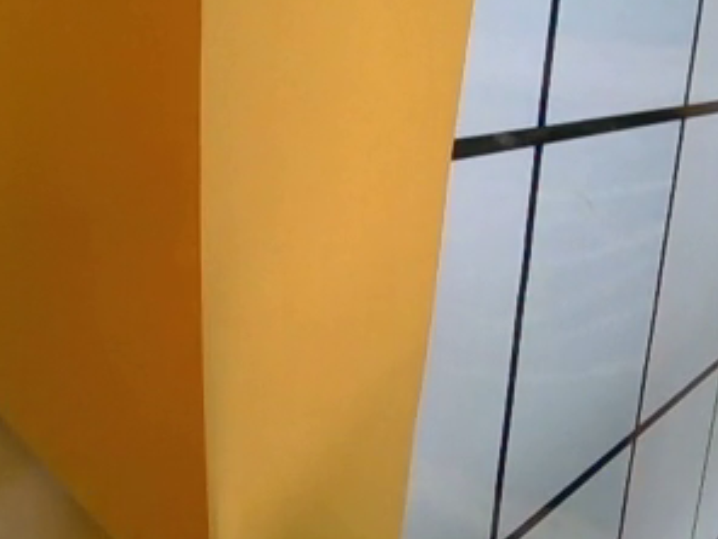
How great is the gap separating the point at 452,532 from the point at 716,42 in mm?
177

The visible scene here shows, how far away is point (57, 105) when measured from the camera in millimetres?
82

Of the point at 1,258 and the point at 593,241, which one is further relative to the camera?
the point at 593,241

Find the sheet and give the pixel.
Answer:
(204, 44)

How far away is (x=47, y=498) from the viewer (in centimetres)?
11.2

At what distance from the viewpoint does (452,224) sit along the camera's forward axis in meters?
0.186

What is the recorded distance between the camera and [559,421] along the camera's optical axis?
0.258 metres

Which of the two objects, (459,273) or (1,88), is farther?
(459,273)

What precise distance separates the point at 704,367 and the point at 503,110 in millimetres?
216

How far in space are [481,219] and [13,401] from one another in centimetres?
12.2

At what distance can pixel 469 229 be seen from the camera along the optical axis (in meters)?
0.194

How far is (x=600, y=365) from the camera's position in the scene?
0.909ft

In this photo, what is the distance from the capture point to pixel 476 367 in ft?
0.684

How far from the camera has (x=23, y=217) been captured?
8.4 cm

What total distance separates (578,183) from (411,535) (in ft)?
0.303

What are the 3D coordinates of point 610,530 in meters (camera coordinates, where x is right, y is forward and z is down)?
(0.077, 0.317, 0.082)

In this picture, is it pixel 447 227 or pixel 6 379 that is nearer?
pixel 6 379

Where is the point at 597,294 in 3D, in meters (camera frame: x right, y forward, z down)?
(0.061, 0.264, 0.007)
